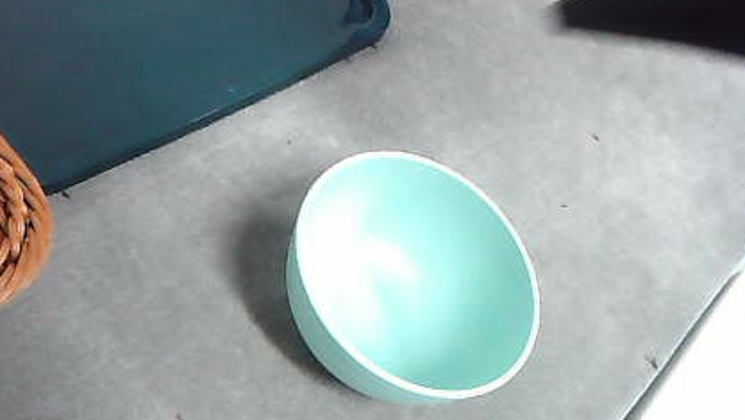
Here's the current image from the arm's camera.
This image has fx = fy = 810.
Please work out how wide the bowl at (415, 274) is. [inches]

4.7 in.

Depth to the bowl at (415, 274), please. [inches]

16.7 in.

